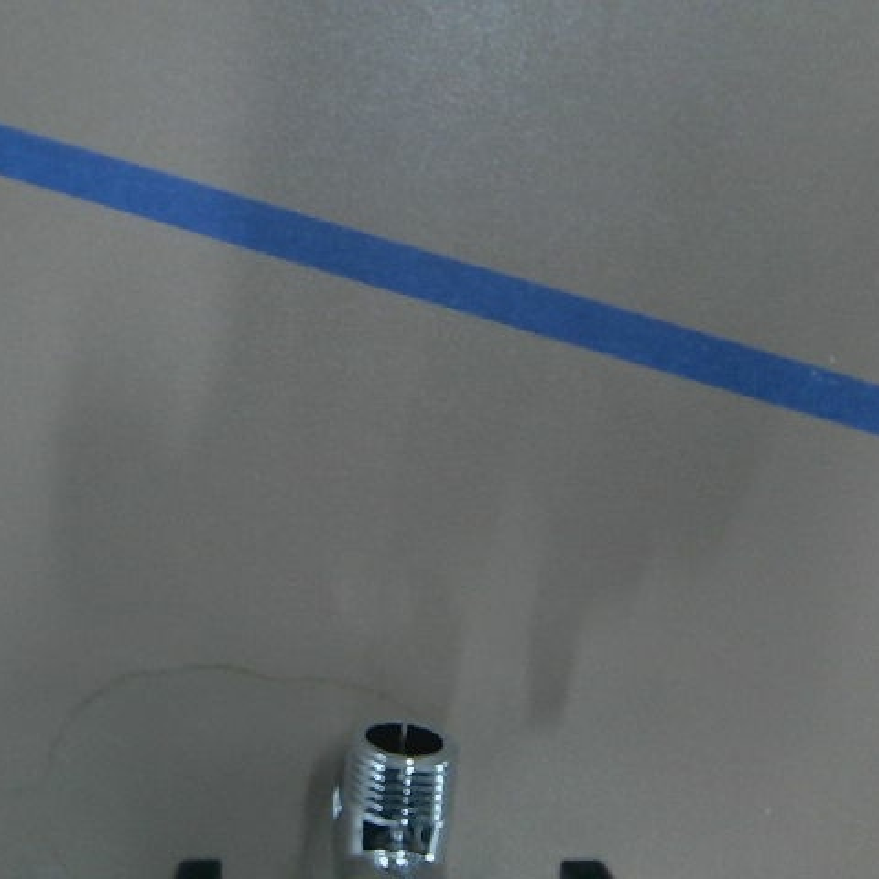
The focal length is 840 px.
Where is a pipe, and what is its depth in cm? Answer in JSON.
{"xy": [396, 797], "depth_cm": 15.2}
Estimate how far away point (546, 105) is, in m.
0.17
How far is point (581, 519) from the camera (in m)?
0.18
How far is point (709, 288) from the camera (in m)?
0.18
